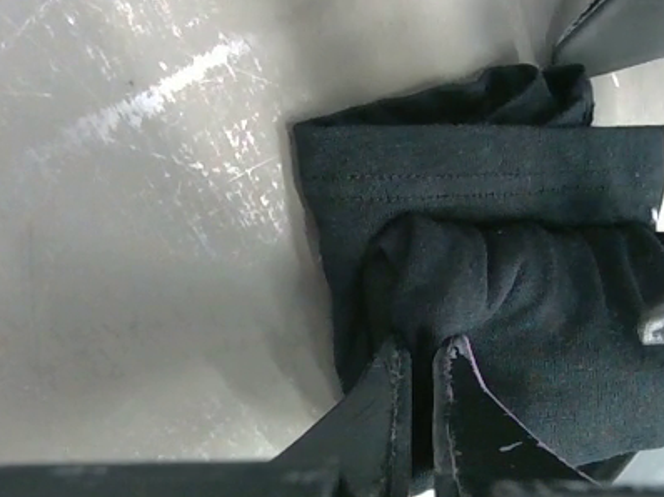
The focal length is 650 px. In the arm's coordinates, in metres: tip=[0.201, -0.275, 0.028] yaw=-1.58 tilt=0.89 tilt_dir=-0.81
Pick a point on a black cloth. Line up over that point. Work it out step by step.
Black cloth: at (484, 215)
Going straight down, the gripper lands at: (373, 325)
Error right in the image ≈ 0.017 m
Error up in the image ≈ 0.029 m
Image right, in the arm's axes = (cos(yaw), sin(yaw)) = (cos(-1.58), sin(-1.58)) = (-0.009, -1.000)
Image up, in the arm's axes = (-sin(yaw), cos(yaw)) = (1.000, -0.009)
Move = error right × image right + error up × image up = 0.017 × (-0.009, -1.000) + 0.029 × (1.000, -0.009) = (0.029, -0.017) m
New position = tip + move = (0.201, -0.275) + (0.029, -0.017) = (0.230, -0.292) m
Distance to move = √(0.029² + (-0.017)²) = 0.034 m
Lined up already (within 0.02 m)? 0.034 ≥ 0.02, so no
